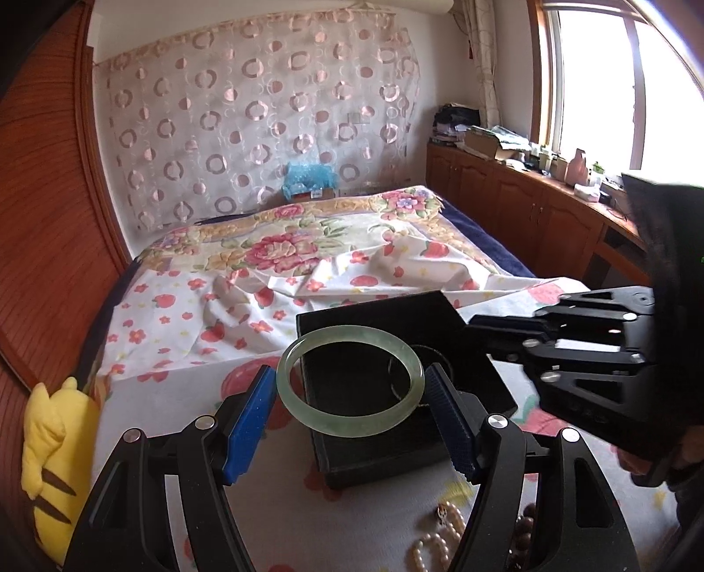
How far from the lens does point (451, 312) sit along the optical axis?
0.215m

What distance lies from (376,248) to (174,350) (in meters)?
0.714

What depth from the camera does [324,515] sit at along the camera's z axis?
0.141 m

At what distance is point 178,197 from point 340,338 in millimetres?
2033

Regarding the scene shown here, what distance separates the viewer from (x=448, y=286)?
2.148ft

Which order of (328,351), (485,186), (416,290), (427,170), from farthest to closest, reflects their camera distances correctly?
1. (427,170)
2. (485,186)
3. (416,290)
4. (328,351)

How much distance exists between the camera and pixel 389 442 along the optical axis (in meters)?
0.184

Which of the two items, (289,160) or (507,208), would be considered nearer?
(507,208)

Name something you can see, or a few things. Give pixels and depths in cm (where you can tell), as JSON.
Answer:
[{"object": "strawberry-print sheet", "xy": [184, 308], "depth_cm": 69.9}, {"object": "open black box", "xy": [444, 317], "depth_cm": 22.4}, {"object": "pearl strand", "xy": [435, 539]}, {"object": "pale green bangle", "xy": [350, 380]}]

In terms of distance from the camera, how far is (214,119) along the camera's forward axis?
1330 millimetres

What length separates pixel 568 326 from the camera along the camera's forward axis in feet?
0.415

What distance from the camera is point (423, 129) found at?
1800 mm

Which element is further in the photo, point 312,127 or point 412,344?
point 312,127

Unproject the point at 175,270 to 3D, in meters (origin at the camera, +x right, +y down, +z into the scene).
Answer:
(-0.647, -0.106, 0.840)

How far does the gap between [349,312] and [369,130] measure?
6.367 feet

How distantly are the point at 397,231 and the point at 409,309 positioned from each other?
2.914ft

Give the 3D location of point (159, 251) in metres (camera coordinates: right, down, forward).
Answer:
(-0.812, -0.199, 0.921)

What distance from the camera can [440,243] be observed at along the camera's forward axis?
29.82 inches
